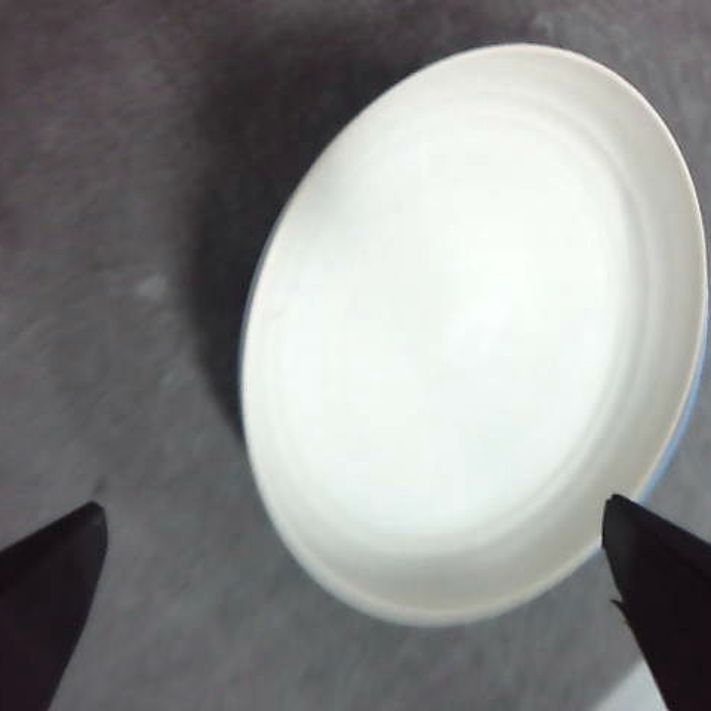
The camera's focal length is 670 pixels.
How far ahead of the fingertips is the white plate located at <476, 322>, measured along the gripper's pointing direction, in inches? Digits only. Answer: 5.5
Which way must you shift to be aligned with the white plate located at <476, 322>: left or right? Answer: right
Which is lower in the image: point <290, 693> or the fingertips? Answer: point <290, 693>
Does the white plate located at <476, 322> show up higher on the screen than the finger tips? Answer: yes
